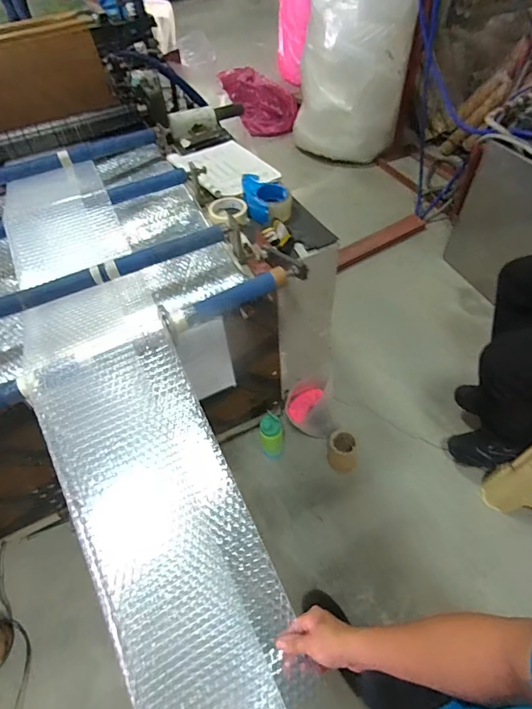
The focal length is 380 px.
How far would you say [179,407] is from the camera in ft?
1.962

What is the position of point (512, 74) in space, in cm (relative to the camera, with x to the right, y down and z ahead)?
(120.7, -137.2, 187.0)

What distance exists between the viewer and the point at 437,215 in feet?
6.912

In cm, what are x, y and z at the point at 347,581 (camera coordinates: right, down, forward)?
(24.5, 68.0, 114.4)

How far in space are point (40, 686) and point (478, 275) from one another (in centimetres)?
218.7

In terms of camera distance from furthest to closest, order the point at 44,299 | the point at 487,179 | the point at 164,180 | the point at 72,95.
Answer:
the point at 487,179 > the point at 72,95 > the point at 164,180 > the point at 44,299

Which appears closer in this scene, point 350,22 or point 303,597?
point 303,597

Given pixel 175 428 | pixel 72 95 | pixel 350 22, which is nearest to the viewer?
pixel 175 428

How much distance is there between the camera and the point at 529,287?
940 mm

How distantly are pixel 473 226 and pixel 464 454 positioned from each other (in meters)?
1.039

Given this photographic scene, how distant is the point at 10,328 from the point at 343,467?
1064mm

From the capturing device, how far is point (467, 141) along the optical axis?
2311 millimetres

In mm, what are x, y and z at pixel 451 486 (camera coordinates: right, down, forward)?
(617, 438, 1272)

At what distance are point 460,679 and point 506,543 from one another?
1.042m

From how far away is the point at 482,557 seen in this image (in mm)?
1158

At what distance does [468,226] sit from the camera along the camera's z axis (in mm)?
1719

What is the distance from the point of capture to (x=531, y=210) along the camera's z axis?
4.694 feet

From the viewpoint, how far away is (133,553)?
0.529 metres

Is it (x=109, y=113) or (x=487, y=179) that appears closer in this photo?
(x=109, y=113)

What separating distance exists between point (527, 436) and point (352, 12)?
213.0cm

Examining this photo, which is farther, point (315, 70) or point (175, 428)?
point (315, 70)

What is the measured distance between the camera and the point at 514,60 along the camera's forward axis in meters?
1.791

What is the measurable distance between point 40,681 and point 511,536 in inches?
56.26
